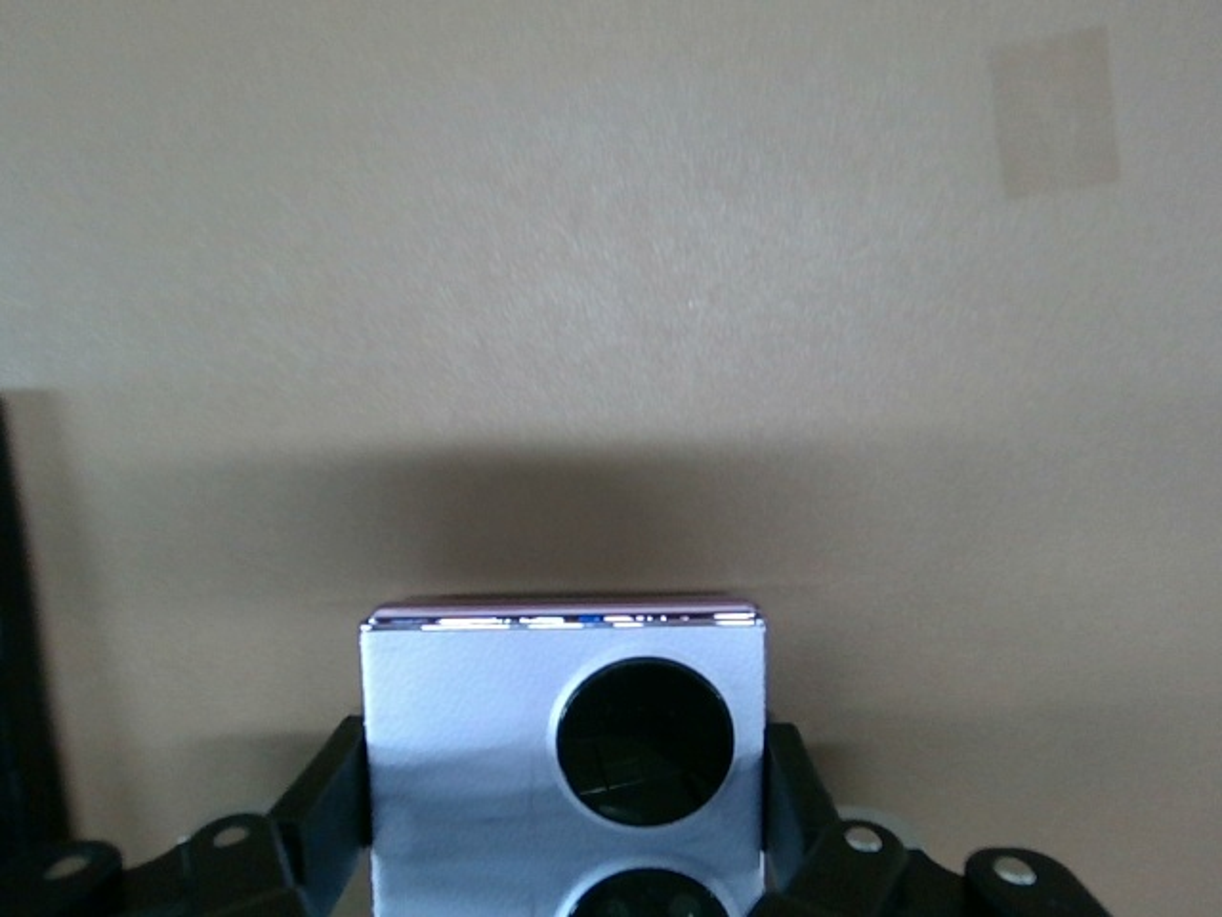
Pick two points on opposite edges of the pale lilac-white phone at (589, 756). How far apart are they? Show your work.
Real size ≈ 7.3 cm
Opposite edges: (369, 756), (760, 756)
Size in the image = 760 - 369 = 391 px
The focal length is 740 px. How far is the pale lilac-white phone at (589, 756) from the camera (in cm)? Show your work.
Distance = focal length × real size / size in the image = 740 × 7.3 / 391 = 13.8 cm
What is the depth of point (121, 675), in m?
0.15
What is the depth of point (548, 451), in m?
0.15
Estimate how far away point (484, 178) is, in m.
0.14
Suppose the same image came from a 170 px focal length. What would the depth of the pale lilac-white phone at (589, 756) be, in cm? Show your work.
Distance = focal length × real size / size in the image = 170 × 7.3 / 391 = 3.2 cm
